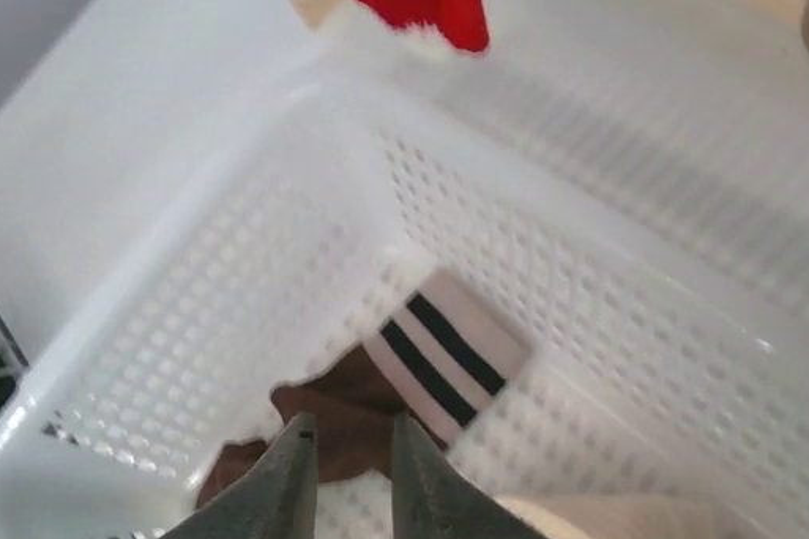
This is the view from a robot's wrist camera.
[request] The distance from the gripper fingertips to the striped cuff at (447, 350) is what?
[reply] About 19 cm.
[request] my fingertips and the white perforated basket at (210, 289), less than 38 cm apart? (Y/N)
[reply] Y
